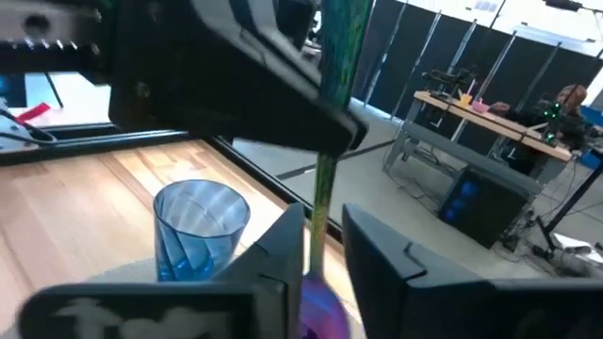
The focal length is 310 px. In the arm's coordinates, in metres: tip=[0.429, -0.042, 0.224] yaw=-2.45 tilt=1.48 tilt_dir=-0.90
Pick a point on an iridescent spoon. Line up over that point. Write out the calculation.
Iridescent spoon: pixel (346, 26)
Going straight down, the gripper lands at: (329, 218)
Error right in the picture ≈ -0.013 m, ignoring height (the point only appears right of the landing spot because of the viewpoint)
Error up in the picture ≈ 0.006 m
Picture right, in the arm's axes = (cos(yaw), sin(yaw)) = (cos(-2.45), sin(-2.45)) = (-0.770, -0.638)
Picture up, in the arm's axes = (-sin(yaw), cos(yaw)) = (0.638, -0.770)
Move = error right × picture right + error up × picture up = -0.013 × (-0.770, -0.638) + 0.006 × (0.638, -0.770) = (0.014, 0.004) m
Goal = tip + move = (0.429, -0.042) + (0.014, 0.004) = (0.443, -0.038) m
Distance to move = √(0.014² + 0.004²) = 0.015 m
Lined up already (within 0.02 m)? 0.015 < 0.02, so yes
